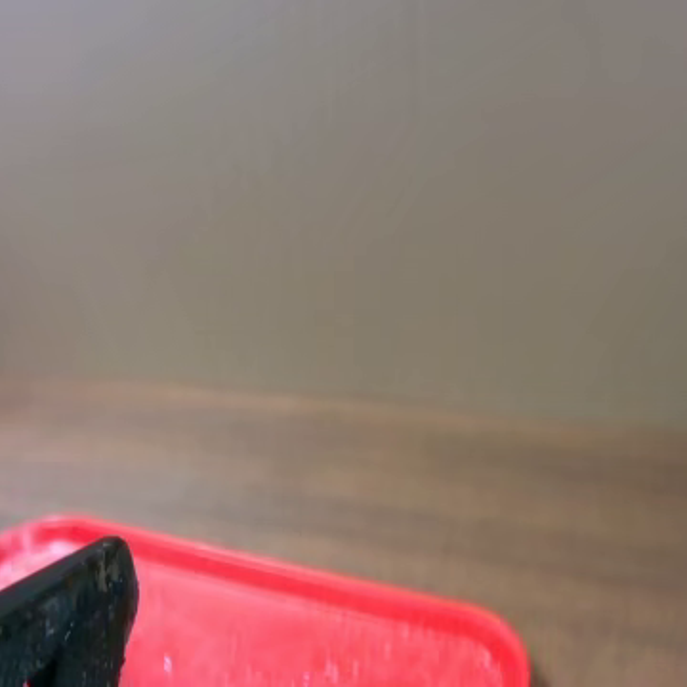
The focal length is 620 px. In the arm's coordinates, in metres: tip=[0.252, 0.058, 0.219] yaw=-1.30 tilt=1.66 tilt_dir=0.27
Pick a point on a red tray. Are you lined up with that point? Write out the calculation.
Red tray: pixel (250, 621)
Where the gripper would land if lowered straight down: below the picture
Error right in the picture ~ -0.127 m
Error up in the picture ~ 0.229 m
Picture right, in the arm's axes = (cos(yaw), sin(yaw)) = (cos(-1.30), sin(-1.30)) = (0.267, -0.964)
Picture up, in the arm's axes = (-sin(yaw), cos(yaw)) = (0.964, 0.267)
Move = error right * picture right + error up * picture up = -0.127 * (0.267, -0.964) + 0.229 * (0.964, 0.267) = (0.187, 0.184) m
New position = tip + move = (0.252, 0.058) + (0.187, 0.184) = (0.439, 0.242) m
Length of the move = sqrt(0.187**2 + 0.184**2) = 0.262 m
Lined up (within 0.02 m)? 0.262 >= 0.02, so no
